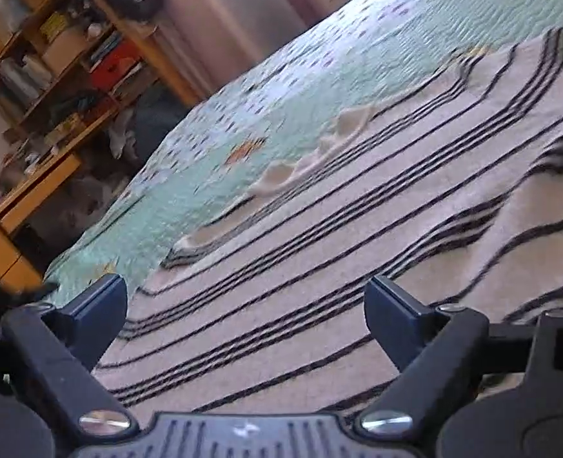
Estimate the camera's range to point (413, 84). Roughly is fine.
~48 cm
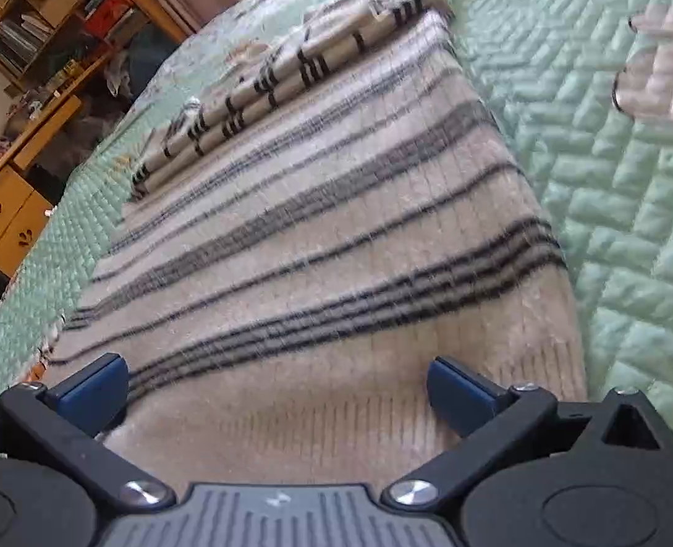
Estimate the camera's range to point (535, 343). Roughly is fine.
~14 cm
